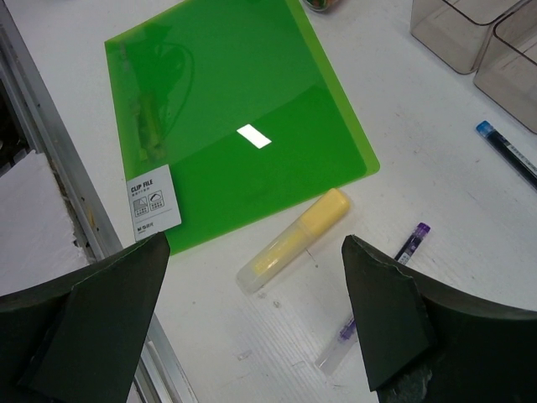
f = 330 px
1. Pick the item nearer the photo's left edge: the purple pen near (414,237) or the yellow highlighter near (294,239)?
The yellow highlighter.
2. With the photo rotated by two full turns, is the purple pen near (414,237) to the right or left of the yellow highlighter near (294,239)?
Right.
